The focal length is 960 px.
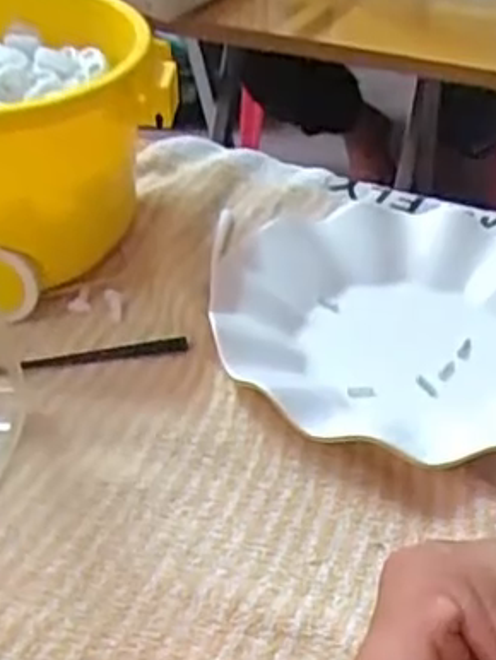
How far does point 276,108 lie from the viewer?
1.45m

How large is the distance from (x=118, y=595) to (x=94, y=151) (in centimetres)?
19.9

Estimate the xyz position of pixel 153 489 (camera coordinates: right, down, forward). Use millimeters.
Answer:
(-37, 62, 368)

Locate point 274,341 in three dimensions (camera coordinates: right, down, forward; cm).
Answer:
(1.2, 0.5, 42.5)

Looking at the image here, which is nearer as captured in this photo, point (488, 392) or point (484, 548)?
point (484, 548)

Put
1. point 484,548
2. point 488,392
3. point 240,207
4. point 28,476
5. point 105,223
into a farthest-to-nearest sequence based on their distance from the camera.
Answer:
point 240,207 > point 105,223 > point 488,392 > point 28,476 > point 484,548

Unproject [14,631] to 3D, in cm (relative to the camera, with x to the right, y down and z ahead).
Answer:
(-7.8, 10.1, 31.4)

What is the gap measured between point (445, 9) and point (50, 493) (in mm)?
627

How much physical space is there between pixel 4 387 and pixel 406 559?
210 mm

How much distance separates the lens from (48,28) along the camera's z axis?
0.51 meters

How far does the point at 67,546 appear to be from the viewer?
348 millimetres

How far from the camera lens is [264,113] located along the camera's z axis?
4.712 feet

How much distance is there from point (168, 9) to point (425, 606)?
63.9 cm

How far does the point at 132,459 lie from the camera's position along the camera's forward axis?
38.2 centimetres

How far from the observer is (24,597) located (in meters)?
0.33

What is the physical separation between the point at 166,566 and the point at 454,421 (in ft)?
0.46

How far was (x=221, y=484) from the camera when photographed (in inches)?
14.66

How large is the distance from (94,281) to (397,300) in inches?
5.77

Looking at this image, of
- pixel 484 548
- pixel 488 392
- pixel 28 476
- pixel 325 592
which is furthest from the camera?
pixel 488 392

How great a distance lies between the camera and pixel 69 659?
0.31 meters

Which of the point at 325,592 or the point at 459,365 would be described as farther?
the point at 459,365

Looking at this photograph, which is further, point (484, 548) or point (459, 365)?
point (459, 365)

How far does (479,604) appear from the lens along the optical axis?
0.24m
